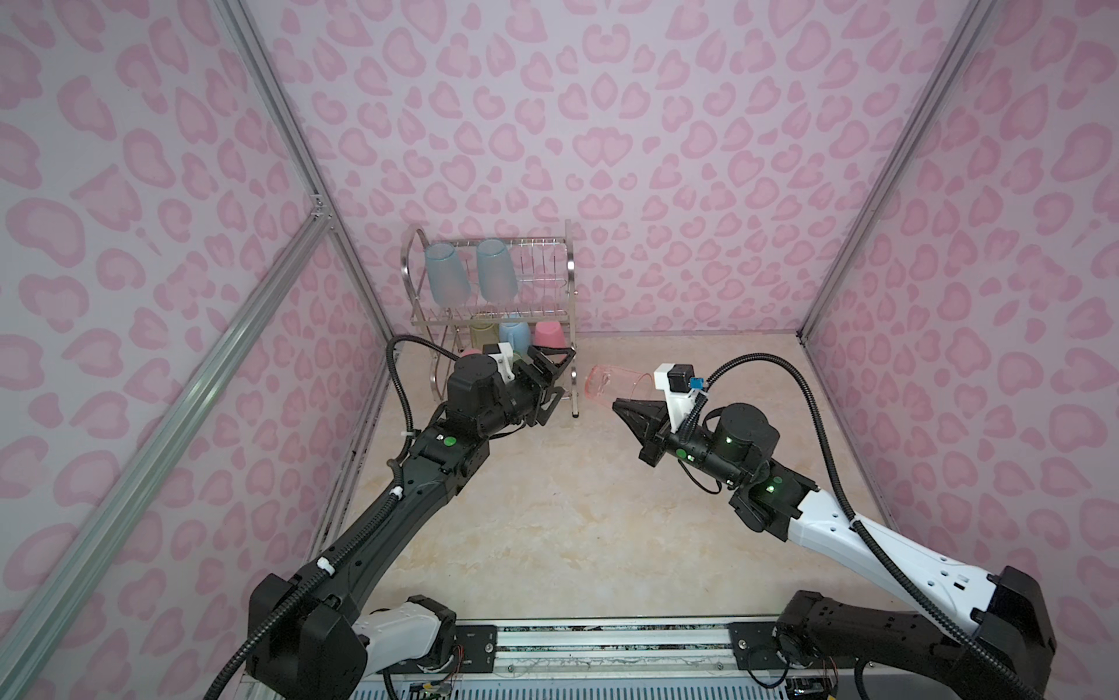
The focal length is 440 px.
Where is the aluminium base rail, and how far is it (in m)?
(543, 654), 0.751 m
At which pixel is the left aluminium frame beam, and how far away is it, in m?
(319, 219), 0.907 m
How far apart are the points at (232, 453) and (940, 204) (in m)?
1.333
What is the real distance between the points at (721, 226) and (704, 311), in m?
0.256
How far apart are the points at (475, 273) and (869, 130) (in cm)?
83.0
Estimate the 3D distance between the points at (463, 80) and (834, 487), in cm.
89.2
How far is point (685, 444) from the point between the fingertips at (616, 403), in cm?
12.6
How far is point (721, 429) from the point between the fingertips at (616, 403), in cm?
18.3
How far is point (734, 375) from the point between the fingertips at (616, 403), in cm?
18.5
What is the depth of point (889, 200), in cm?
93.0
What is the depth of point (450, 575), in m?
0.832
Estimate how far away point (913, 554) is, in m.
0.456
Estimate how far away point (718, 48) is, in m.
0.770
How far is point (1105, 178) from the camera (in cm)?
57.3
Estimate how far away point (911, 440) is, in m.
0.904
